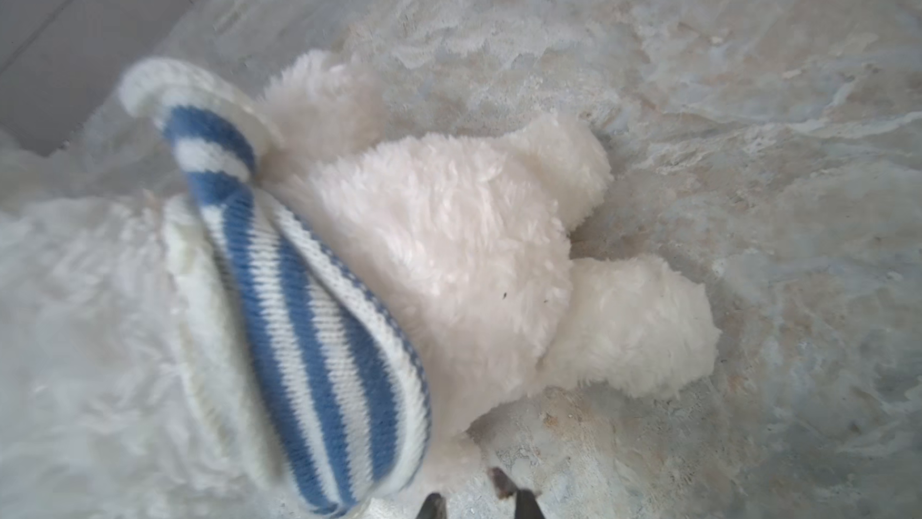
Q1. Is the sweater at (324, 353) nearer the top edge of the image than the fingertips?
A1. Yes.

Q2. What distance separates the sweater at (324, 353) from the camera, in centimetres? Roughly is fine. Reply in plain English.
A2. The sweater at (324, 353) has a depth from the camera of 10 cm.

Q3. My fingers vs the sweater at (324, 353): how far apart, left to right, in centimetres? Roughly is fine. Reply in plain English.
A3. Measured left/right from the fingertips, the sweater at (324, 353) sits 4 cm to the left.

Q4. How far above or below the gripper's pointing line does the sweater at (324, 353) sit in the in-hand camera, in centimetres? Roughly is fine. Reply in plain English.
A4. Relative to where the jaws point in the wrist view, the sweater at (324, 353) is 3 cm up.

